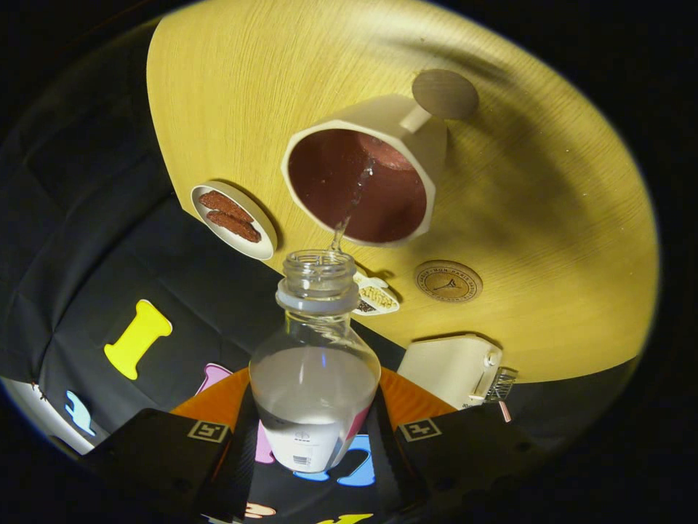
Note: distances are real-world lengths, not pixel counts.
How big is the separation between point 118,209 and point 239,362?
29.46 inches

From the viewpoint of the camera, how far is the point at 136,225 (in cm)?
61.3

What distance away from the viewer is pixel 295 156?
0.341ft

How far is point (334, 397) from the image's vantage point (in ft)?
0.268

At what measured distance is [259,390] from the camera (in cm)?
8.6

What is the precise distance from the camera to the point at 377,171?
0.182m

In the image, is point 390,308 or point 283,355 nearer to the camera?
point 283,355

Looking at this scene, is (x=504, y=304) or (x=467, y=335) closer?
(x=504, y=304)

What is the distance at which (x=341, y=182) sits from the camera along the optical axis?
15.3cm

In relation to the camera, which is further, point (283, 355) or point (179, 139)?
point (179, 139)

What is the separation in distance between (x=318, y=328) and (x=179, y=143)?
1.253 ft

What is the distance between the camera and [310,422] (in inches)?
3.04

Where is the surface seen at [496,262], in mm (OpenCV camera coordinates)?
(166, -2, 230)

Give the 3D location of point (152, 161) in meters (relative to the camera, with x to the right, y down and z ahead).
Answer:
(-0.687, -0.440, 0.561)

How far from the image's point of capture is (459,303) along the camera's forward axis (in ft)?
1.051

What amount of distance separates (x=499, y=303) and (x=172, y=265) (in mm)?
821

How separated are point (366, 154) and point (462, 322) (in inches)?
13.29
